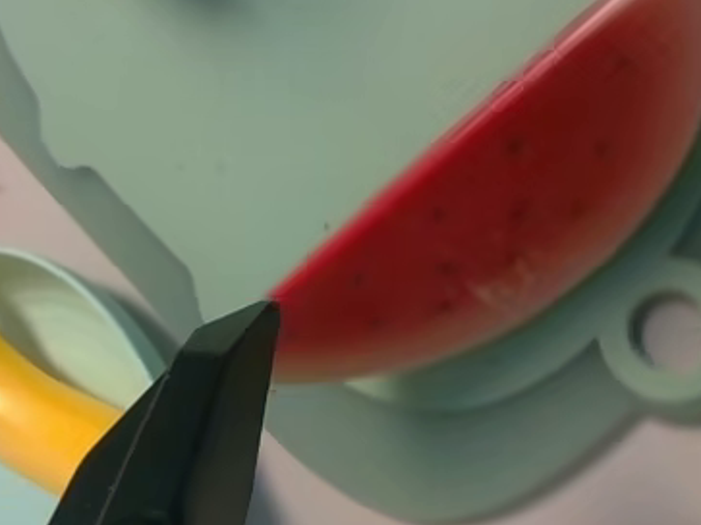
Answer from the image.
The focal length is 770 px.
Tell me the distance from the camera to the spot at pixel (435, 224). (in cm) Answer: 15.4cm
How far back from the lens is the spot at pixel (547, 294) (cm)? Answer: 18.0cm
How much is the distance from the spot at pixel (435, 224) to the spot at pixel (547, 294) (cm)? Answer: 4.3cm
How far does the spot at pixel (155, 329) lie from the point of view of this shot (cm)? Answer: 28.5cm
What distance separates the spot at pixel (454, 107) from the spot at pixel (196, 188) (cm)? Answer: 10.3cm
